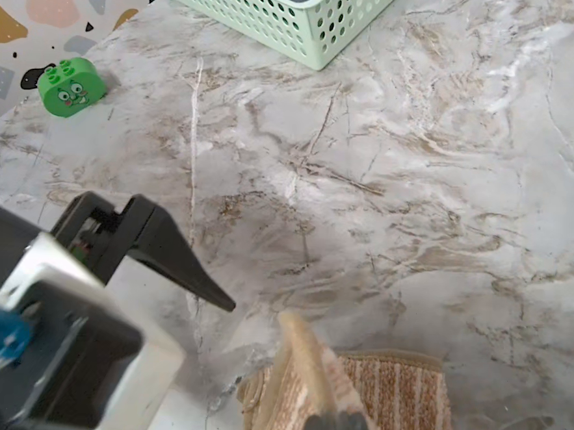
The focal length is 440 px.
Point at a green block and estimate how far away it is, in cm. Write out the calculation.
Pixel: (71, 86)
Opposite edges: (43, 102), (95, 71)
Size in pixels = sqrt((95 - 43)^2 + (102 - 71)^2) = 61 px
Actual size ≈ 6.1 cm
Distance = focal length * actual size / size in pixels = 440 * 6.1 / 61 = 44.0 cm
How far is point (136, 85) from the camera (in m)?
0.499
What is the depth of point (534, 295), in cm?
30.4
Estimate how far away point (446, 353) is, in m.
0.293
